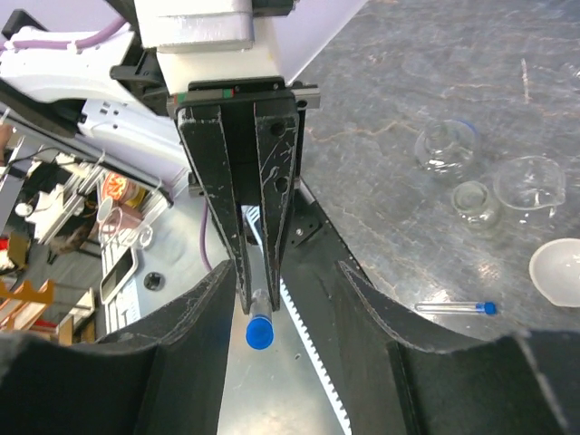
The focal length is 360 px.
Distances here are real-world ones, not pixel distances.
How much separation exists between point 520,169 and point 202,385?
1.440 feet

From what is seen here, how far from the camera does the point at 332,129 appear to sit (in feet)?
2.033

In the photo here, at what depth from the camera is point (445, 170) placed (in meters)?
0.464

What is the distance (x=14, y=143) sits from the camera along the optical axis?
65.8 cm

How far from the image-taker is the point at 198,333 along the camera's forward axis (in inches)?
3.25

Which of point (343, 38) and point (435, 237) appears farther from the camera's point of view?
point (343, 38)

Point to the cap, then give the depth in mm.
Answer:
(259, 333), 163 mm

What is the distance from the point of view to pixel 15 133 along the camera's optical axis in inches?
25.42

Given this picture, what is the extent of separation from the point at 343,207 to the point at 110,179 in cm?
72.9

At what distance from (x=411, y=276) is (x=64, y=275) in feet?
11.070

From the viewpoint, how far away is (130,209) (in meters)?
0.892

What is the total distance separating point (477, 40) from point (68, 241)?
1629mm

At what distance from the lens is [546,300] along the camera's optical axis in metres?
0.353

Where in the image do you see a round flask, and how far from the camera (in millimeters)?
(446, 145), 472 millimeters

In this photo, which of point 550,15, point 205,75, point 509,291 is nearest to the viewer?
point 205,75

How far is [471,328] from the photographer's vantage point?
1.261 ft

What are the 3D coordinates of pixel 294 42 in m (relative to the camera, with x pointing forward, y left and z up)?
(0.734, -0.012, 0.367)

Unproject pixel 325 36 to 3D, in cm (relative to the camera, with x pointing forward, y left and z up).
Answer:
(72.3, -7.7, 37.3)

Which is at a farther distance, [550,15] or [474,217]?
[550,15]
